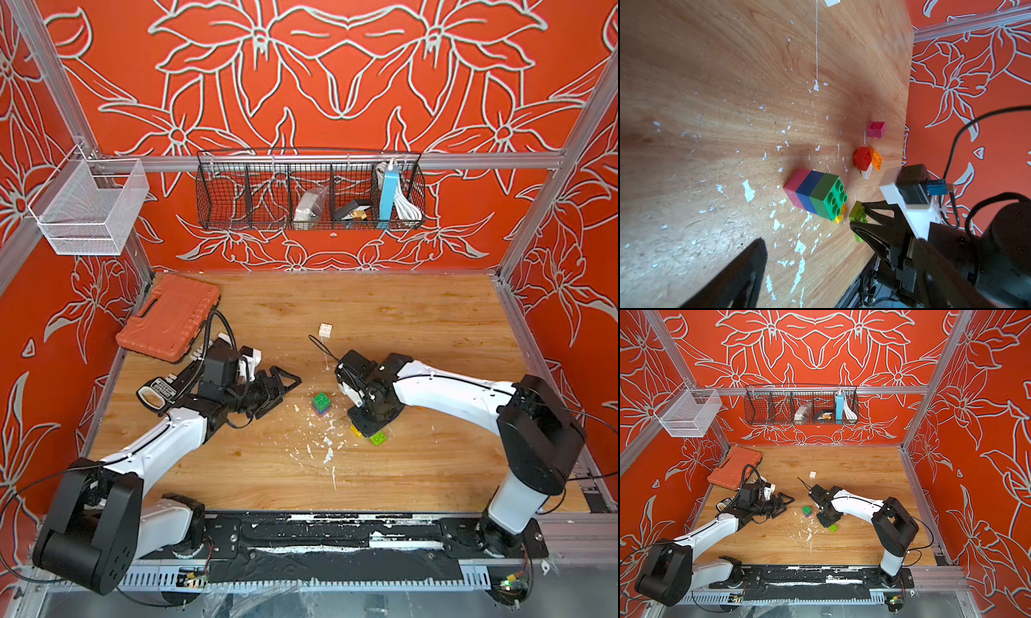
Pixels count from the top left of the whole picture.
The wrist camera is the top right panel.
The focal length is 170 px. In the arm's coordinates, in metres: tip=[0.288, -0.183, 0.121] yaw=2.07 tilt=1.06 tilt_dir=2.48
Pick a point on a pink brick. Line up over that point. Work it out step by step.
Pink brick: pixel (876, 129)
Where the gripper would land: (736, 204)
Error right in the image ≈ 0.279 m
Error up in the image ≈ 0.057 m
Image right, in the arm's axes = (cos(yaw), sin(yaw)) = (cos(2.07), sin(2.07)) = (-0.479, 0.878)
Image up, in the arm's axes = (-sin(yaw), cos(yaw)) = (-0.878, -0.479)
Move = error right × image right + error up × image up = 0.279 × (-0.479, 0.878) + 0.057 × (-0.878, -0.479) = (-0.184, 0.218) m
Target = tip + move = (0.288, -0.183) + (-0.184, 0.218) = (0.104, 0.035) m
Length of the move = √((-0.184)² + 0.218²) = 0.285 m
Lined up before moving (within 0.02 m)? 0.285 ≥ 0.02, so no
